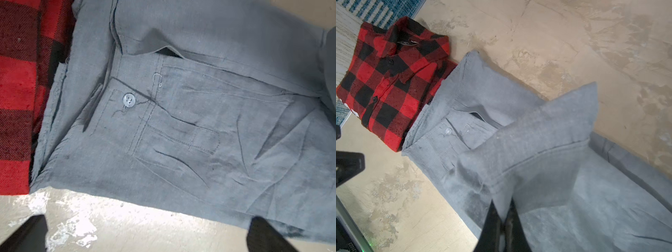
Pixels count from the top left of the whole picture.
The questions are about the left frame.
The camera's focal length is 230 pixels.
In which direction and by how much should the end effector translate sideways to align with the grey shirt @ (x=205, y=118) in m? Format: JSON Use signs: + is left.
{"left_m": -0.07}

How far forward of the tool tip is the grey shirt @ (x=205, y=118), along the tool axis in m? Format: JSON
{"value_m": 0.16}

